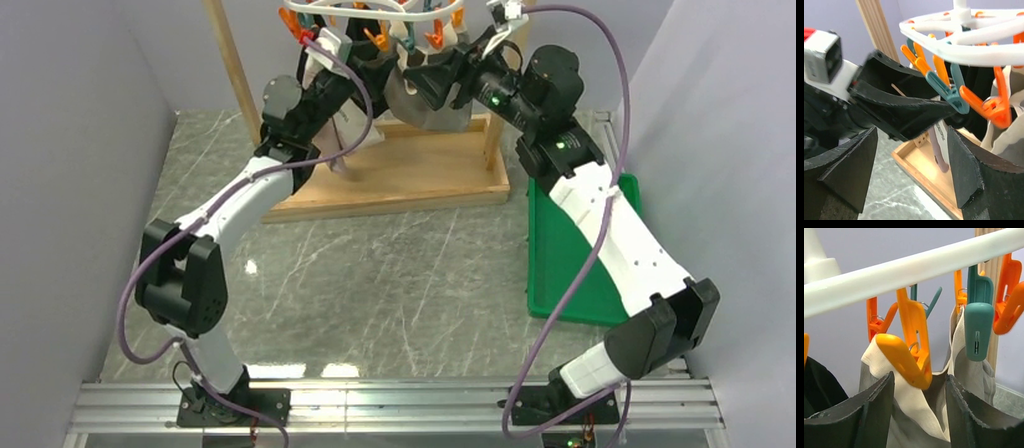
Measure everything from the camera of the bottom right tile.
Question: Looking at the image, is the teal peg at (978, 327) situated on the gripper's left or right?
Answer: Right

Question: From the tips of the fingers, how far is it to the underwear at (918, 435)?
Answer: 13.8 centimeters

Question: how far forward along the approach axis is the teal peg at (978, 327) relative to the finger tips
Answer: 0.6 centimeters

